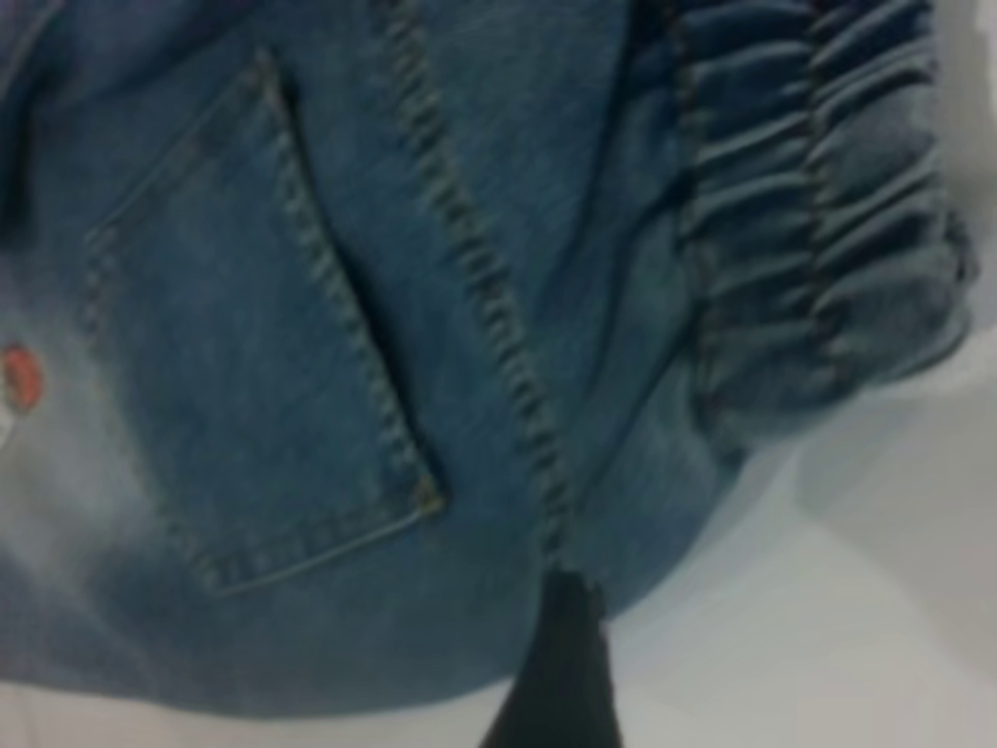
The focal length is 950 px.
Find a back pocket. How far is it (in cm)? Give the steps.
Position in the image: (251, 388)
Edge pixels: (164, 157), (320, 563)
Span in the image = sqrt((320 - 164)^2 + (563 - 157)^2) = 435 px
Actual span: about 12.6 cm
Distance = focal length * actual span / span in the image = 950 * 12.6 / 435 = 27.5 cm
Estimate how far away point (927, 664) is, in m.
0.166
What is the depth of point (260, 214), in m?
0.251
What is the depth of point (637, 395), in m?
0.193
